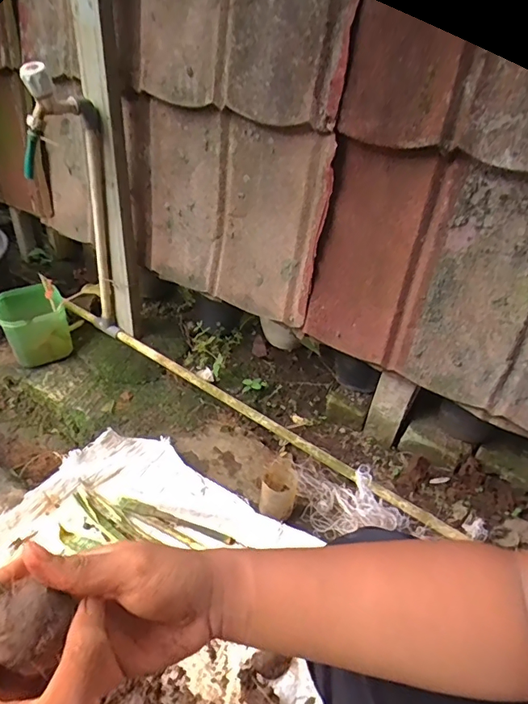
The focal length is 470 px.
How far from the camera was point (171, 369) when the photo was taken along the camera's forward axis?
1181mm

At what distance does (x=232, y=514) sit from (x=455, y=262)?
1.994 ft

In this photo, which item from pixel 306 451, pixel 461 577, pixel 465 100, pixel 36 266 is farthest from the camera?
pixel 36 266

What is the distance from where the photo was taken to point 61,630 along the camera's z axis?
0.840ft

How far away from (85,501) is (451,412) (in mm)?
800

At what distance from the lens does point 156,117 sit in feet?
3.076

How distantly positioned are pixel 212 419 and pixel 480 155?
0.785 metres

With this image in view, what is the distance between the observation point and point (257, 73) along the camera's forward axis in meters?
0.757

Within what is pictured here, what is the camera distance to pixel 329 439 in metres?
1.131

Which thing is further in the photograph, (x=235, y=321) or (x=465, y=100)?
(x=235, y=321)

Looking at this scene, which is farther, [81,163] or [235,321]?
[235,321]

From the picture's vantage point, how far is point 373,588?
1.109ft

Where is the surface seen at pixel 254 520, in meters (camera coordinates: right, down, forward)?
(-0.018, 0.321, 0.888)

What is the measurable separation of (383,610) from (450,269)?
1.857 feet

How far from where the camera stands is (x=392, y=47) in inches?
24.79

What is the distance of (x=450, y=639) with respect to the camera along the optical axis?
0.328m

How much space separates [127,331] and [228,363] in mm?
282

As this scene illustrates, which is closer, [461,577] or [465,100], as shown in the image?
[461,577]

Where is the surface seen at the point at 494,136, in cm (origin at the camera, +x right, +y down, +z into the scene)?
(28.6, -26.7, 57.6)

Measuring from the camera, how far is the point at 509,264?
28.11 inches

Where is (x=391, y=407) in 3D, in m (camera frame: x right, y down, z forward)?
(0.290, 0.126, 1.060)

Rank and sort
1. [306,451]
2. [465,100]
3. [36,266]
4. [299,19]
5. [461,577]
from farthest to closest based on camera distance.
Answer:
1. [36,266]
2. [306,451]
3. [299,19]
4. [465,100]
5. [461,577]

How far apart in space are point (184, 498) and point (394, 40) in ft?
2.763
